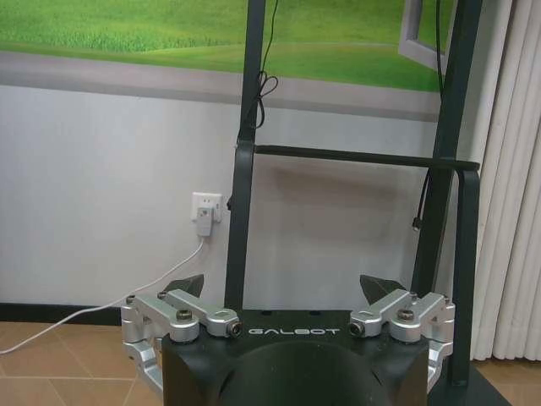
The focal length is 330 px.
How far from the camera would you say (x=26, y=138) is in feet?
2.971

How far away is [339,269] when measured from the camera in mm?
1050

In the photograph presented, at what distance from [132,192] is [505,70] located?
1.051 metres

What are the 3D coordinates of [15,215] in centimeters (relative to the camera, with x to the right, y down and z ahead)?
(-72.5, 2.6, 94.5)

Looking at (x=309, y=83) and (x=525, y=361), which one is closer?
(x=309, y=83)

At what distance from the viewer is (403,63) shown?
942 mm

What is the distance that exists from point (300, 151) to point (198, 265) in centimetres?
53.0

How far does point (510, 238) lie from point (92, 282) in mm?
1214

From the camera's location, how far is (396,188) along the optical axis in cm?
101.1

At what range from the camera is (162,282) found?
100.8 cm

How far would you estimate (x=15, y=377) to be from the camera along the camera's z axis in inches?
30.83

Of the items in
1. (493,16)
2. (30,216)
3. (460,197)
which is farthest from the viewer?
(30,216)

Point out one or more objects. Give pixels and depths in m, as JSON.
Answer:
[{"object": "wall socket", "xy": [207, 200], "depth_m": 0.967}]

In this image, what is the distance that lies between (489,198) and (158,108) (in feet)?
3.070

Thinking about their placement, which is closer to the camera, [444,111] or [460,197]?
[460,197]

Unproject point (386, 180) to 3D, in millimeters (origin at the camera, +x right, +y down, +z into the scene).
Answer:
(365, -78, 1005)

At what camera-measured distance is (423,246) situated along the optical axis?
0.905 metres

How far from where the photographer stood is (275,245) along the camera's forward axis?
1.019 meters
